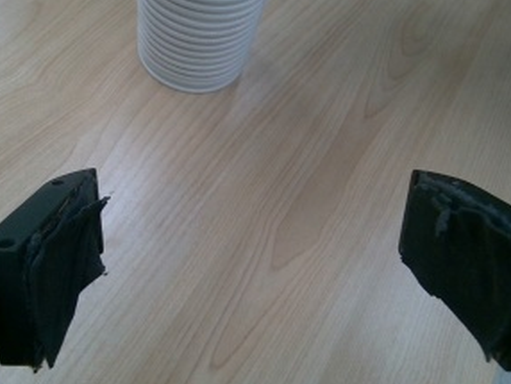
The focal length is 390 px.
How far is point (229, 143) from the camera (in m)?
0.236
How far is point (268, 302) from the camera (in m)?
0.200
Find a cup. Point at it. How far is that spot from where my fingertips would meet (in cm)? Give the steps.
Where the fingertips would meet: pixel (245, 211), depth ≈ 11.4 cm
Cup: pixel (201, 8), depth ≈ 18.9 cm
Ahead = object depth - fingertip depth = 18.9 - 11.4 = 7.5 cm
Right of the fingertips ≈ -1.5 cm
Down from the fingertips ≈ -9.5 cm
Total distance = √(ahead² + right² + down²) = √(7.5² + (-1.5)² + (-9.5)²) = 12.2 cm
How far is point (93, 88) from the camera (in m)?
0.237
